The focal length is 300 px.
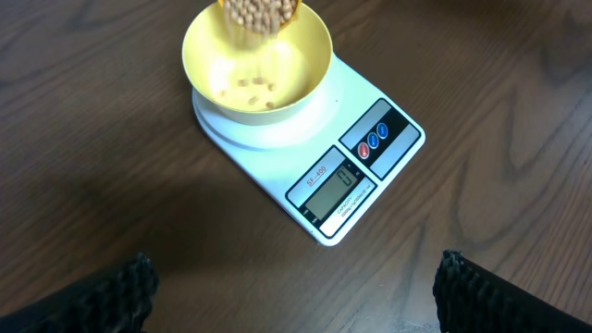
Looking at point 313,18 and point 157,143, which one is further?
point 157,143

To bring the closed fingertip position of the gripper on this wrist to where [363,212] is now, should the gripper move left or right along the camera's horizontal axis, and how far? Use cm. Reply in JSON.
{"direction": "right", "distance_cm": 5.8}

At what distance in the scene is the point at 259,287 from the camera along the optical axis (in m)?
0.250

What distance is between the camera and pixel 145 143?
29.1 cm

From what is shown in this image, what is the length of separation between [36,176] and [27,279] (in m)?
0.092

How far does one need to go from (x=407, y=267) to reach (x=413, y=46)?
9.97 inches

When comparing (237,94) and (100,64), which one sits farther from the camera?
(100,64)

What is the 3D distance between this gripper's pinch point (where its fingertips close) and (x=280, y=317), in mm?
172

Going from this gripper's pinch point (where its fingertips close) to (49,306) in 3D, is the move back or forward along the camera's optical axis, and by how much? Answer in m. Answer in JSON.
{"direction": "back", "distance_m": 0.034}

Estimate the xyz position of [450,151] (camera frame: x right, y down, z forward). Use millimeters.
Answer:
(156, -16, 307)

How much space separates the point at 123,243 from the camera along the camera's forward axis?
0.841 feet

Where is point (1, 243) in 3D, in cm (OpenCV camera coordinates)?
(-25.2, 6.5, 25.3)

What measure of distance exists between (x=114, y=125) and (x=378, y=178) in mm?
264

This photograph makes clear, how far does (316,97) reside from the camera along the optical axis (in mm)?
281

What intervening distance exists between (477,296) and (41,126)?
0.380m

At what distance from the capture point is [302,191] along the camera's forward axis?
0.865 feet

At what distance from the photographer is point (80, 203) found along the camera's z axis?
0.267 metres

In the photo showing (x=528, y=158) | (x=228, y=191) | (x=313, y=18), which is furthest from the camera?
(x=528, y=158)

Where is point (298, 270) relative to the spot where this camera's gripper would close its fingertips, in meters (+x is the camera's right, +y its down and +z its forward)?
(0.001, 0.055, 0.161)

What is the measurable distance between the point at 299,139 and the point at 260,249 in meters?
0.102

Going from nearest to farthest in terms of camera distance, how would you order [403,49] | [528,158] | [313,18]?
[313,18], [528,158], [403,49]

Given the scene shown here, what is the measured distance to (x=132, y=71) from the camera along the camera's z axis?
0.323 meters

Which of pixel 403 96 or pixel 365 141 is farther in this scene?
pixel 403 96

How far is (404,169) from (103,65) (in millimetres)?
339

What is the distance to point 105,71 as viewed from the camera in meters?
0.322

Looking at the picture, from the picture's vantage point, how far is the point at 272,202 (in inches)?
10.88

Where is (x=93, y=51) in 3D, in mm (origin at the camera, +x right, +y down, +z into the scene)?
(-228, -129, 331)
